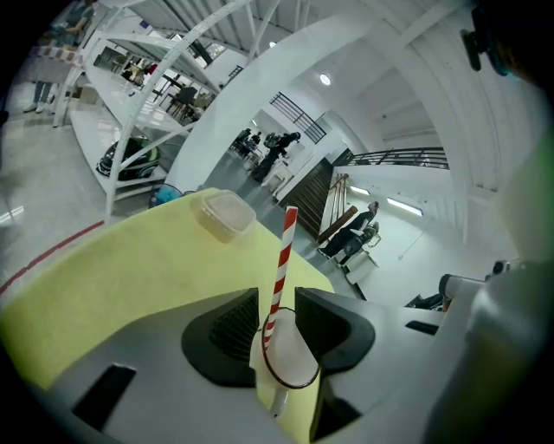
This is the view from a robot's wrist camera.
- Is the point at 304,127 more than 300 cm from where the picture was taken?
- yes
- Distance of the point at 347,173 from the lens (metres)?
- around 4.320 m
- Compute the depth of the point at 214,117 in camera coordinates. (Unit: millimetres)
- around 697 mm
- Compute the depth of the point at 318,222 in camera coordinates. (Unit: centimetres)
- around 353.8 cm
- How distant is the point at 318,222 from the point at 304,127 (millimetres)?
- around 5020 mm
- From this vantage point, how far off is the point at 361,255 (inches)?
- around 119.9 in
